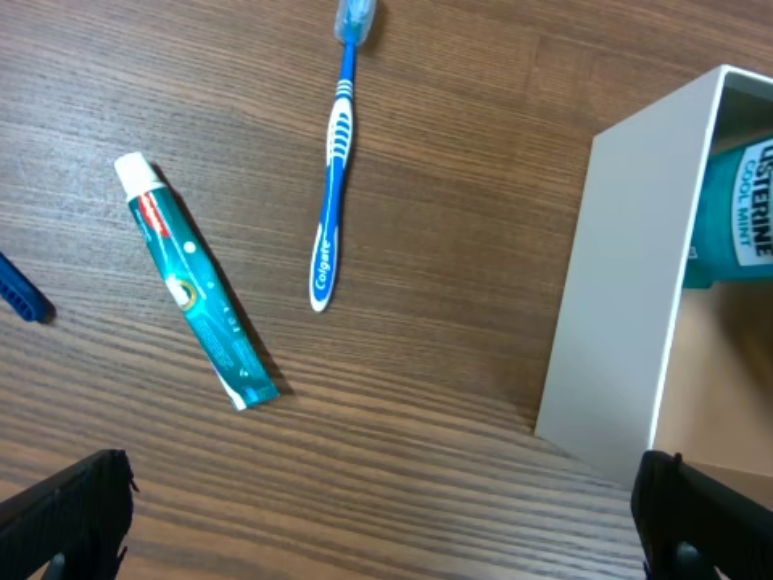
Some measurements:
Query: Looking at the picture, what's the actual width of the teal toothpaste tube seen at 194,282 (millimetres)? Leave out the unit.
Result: 24
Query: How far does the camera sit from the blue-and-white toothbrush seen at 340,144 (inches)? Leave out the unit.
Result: 11.1
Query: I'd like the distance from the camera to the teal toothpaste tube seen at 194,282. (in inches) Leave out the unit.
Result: 10.4
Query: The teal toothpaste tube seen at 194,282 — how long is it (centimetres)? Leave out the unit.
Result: 14.3
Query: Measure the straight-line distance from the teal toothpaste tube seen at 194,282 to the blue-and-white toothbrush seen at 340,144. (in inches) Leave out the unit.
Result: 4.2
